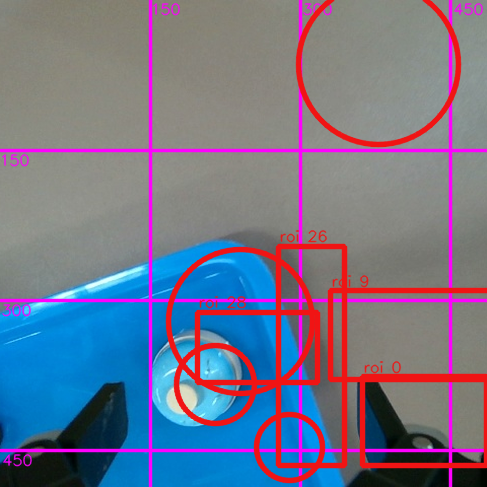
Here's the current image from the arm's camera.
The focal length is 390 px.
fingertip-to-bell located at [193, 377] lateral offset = left 3.7 centimeters
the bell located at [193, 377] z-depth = 25.8 centimeters
